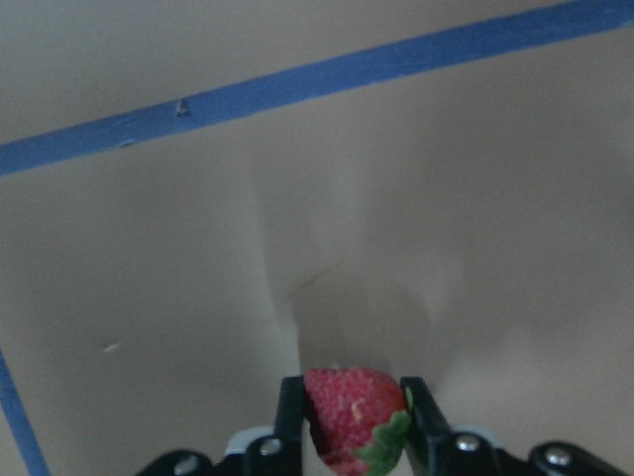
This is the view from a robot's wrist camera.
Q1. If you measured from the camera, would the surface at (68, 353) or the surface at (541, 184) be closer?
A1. the surface at (541, 184)

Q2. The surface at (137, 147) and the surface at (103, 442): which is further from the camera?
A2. the surface at (103, 442)

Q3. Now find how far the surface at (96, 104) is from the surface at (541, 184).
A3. 14.1 cm

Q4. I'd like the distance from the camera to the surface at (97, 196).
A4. 15.5 cm

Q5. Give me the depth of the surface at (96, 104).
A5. 14.8 cm

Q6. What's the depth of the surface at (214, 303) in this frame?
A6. 15.9 cm

